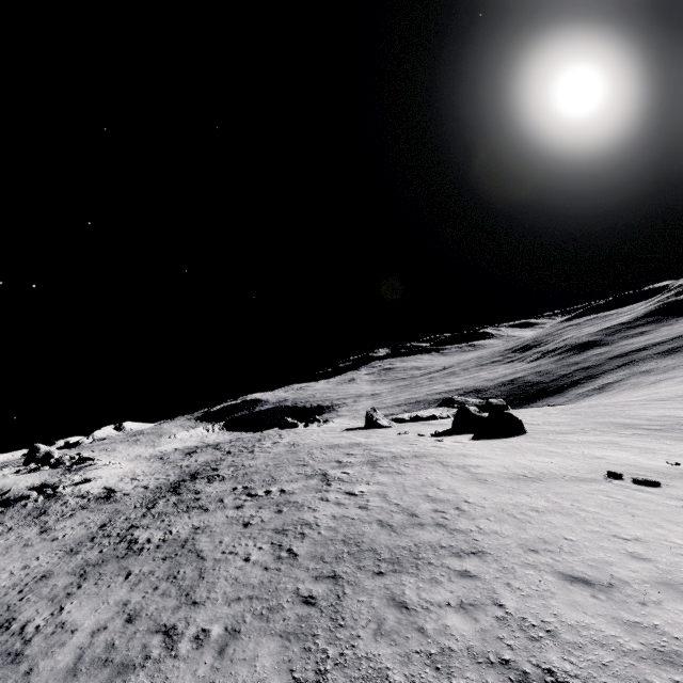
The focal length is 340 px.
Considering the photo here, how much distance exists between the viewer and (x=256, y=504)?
58.8ft

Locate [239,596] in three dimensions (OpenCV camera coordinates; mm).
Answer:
(-2947, 7360, 9875)

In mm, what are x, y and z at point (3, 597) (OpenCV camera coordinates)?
(-14295, 10817, 14453)

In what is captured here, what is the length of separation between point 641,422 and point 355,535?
110ft

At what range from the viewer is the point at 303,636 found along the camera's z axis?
7691 mm

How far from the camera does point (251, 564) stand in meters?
11.6

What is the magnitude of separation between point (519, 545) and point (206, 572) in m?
10.1

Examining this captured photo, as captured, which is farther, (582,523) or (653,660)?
(582,523)

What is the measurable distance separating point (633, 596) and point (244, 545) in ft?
38.9

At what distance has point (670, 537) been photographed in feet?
30.1

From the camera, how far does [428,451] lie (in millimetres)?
22453

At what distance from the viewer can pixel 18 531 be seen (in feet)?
84.9

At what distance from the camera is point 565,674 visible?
18.3 feet

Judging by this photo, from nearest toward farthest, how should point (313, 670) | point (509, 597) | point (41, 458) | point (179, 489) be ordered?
point (313, 670) → point (509, 597) → point (179, 489) → point (41, 458)

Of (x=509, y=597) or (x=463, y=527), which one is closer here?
(x=509, y=597)

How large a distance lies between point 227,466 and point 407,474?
19078mm

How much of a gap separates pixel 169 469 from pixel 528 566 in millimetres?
39620

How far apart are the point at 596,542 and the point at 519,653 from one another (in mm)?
4789

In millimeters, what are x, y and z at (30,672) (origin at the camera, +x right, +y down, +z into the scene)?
(-7956, 8475, 8734)

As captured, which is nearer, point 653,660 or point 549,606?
point 653,660

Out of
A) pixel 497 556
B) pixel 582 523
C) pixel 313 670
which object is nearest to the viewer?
pixel 313 670

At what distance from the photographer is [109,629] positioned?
32.3ft

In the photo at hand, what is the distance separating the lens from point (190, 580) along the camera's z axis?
11531 mm
